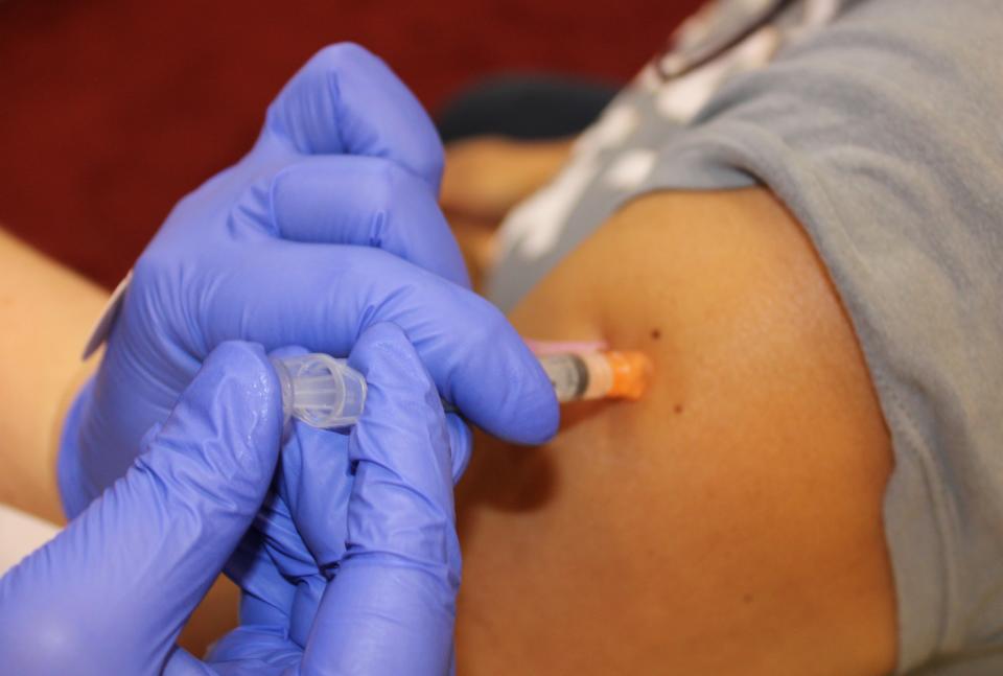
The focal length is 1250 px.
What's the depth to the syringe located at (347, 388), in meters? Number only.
0.31
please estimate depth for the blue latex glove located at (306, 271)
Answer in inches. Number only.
13
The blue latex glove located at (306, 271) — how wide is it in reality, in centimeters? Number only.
10
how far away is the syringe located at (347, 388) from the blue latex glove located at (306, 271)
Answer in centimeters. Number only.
4
